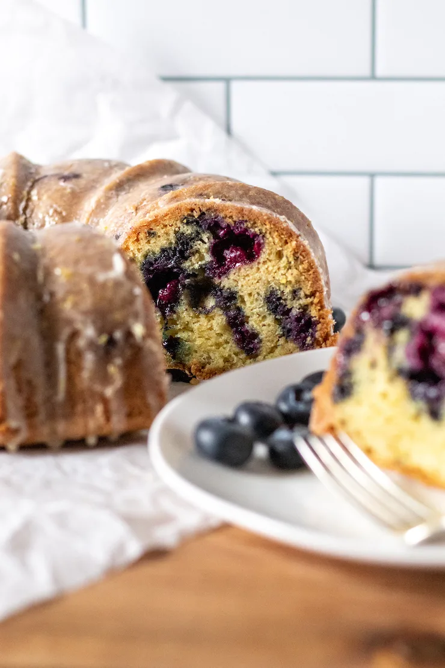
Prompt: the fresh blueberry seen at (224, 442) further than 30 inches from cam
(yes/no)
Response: No.

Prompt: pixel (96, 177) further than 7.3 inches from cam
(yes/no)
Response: Yes.

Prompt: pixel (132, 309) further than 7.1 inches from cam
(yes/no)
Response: Yes.

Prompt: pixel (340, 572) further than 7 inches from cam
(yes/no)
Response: Yes.

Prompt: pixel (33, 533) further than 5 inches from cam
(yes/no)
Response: Yes.

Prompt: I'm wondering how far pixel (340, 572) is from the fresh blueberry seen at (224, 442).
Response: About 5 centimeters apart.

